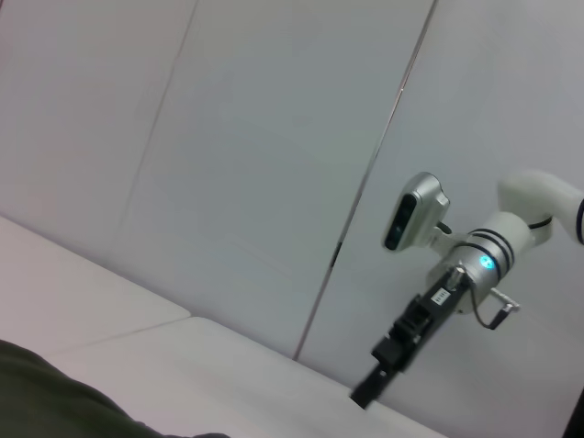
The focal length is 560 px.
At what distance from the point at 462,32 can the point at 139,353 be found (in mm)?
615

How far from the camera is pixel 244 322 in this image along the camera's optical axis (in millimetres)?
891

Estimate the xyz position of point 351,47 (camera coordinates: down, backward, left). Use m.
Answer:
(-0.259, -0.848, -0.089)

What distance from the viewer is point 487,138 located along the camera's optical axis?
79.2cm

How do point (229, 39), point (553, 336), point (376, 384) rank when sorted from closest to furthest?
point (376, 384) < point (553, 336) < point (229, 39)

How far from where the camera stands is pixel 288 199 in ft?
2.86

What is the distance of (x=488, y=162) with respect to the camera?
79.1 centimetres

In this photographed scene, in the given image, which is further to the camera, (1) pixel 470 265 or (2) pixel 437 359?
(2) pixel 437 359

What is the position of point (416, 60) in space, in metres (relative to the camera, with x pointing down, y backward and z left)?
(-0.231, -0.822, -0.181)

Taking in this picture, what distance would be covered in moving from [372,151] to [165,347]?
40.6cm

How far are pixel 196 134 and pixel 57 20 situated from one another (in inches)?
13.46

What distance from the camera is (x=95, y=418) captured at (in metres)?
0.48

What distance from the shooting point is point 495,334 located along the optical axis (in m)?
0.79

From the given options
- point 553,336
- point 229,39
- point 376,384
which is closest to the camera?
point 376,384

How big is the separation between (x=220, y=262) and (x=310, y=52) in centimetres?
35.9

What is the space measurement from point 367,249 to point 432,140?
0.18 metres

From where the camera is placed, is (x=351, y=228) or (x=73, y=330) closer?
(x=73, y=330)

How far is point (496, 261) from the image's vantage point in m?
0.60

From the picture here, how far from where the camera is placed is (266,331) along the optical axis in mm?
881

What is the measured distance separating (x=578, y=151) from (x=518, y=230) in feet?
0.69

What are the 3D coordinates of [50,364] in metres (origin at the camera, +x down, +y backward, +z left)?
(0.138, -0.533, 0.229)

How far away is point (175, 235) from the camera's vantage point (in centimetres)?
92.7
